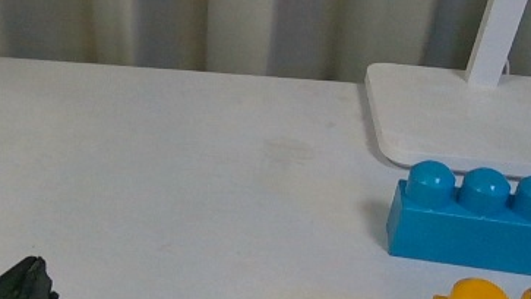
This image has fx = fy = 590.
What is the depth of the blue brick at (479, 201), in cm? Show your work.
Real size ~ 6.2 cm
Edge pixels: (471, 266), (484, 167)
Size in the image = sqrt((484 - 471)**2 + (266 - 167)**2) = 100 px
Depth = focal length * real size / size in the image = 590 * 6.2 / 100 = 36.6 cm
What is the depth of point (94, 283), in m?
0.335
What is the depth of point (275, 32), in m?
0.608
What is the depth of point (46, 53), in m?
0.645
